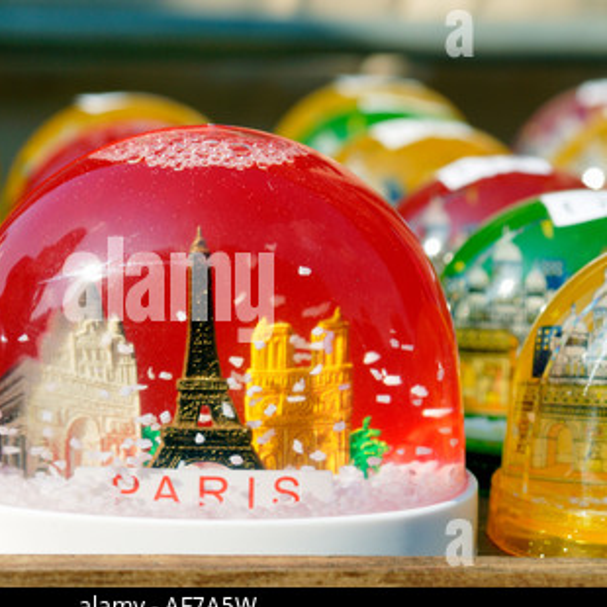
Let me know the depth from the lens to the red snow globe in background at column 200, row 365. 8.7 in
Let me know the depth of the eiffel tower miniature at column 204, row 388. 8.7 in
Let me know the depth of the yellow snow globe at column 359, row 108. 20.3 in
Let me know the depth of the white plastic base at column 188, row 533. 8.6 in
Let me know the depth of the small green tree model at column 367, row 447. 8.9 in
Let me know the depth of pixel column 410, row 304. 9.1 in
